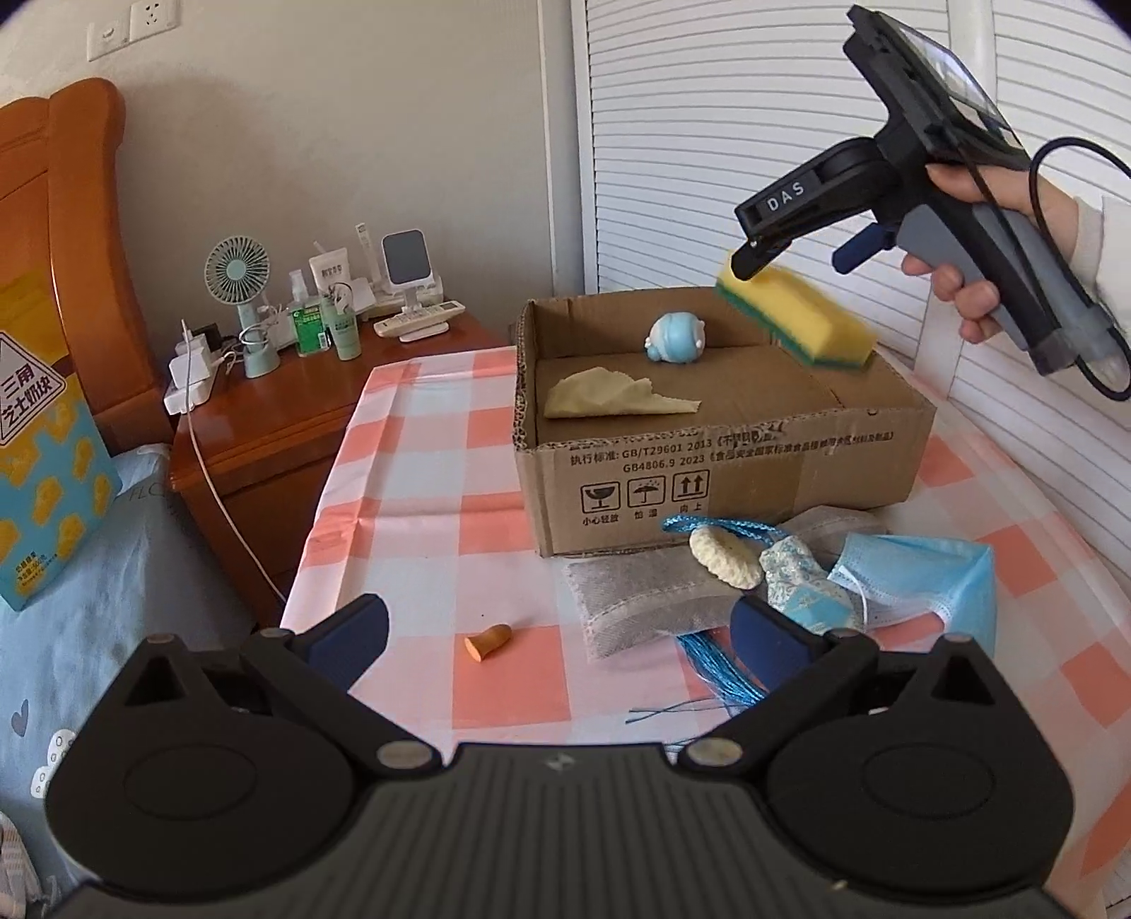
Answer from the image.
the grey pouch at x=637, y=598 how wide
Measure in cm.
6.9cm

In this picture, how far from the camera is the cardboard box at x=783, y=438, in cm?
25.5cm

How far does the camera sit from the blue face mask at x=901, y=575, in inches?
8.4in

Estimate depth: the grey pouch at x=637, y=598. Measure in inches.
9.7in

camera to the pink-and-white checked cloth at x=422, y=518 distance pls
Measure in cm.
32.6cm

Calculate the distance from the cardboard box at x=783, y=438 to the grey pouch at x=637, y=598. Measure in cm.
11.0cm

